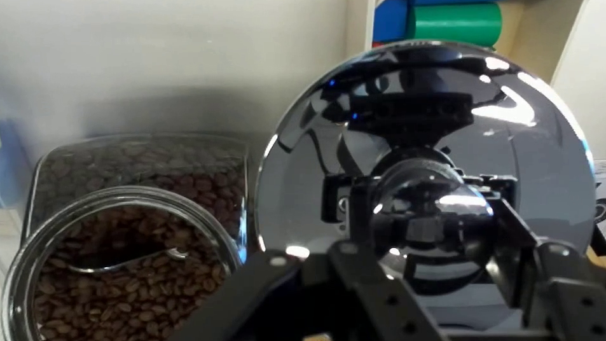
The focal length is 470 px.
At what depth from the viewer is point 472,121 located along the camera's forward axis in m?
0.178

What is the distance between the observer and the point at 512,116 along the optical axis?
175mm

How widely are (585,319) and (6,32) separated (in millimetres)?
350

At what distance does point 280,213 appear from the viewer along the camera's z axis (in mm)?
197

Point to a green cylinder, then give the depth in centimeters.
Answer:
(455,23), 29.3 centimeters

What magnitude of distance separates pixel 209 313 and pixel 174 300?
25.1 centimetres

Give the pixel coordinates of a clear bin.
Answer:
[0, 224]

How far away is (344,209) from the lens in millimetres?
192

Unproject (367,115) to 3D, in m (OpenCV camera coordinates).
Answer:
(0.026, -0.022, 0.182)

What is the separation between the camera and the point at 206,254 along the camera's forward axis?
0.995ft

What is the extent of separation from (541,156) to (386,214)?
0.073m

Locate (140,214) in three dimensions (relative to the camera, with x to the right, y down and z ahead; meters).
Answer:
(-0.095, 0.026, 0.283)

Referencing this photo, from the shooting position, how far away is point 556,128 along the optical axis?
6.84 inches

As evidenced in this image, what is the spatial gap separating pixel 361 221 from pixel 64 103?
0.286 meters

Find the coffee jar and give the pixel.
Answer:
[16, 306]

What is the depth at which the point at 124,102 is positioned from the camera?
35.4cm

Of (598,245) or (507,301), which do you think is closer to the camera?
(507,301)

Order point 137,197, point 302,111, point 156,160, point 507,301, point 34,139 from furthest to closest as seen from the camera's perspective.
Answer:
point 34,139 > point 156,160 > point 137,197 > point 302,111 > point 507,301

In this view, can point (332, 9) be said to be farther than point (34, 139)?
No

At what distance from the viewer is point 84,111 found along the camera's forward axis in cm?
35.6

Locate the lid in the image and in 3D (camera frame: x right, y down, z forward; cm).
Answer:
[418, 134], at (4.5, -1.4, 18.1)
